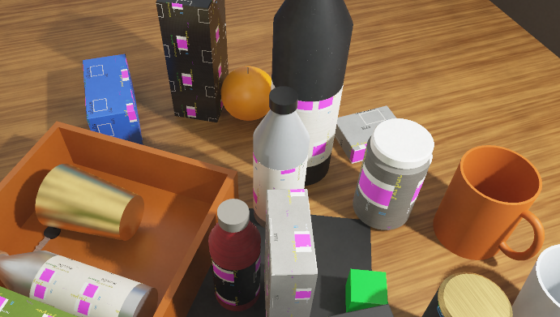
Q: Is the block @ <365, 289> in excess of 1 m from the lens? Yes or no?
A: No.
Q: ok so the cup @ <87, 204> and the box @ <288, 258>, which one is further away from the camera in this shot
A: As for the cup @ <87, 204> and the box @ <288, 258>, the farther away is the cup.
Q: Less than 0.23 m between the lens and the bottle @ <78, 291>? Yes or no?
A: No.
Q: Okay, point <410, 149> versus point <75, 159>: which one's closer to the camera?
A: In the comparison between point <410, 149> and point <75, 159>, the closer to the camera is point <410, 149>.
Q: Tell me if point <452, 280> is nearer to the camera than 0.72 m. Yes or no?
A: Yes.
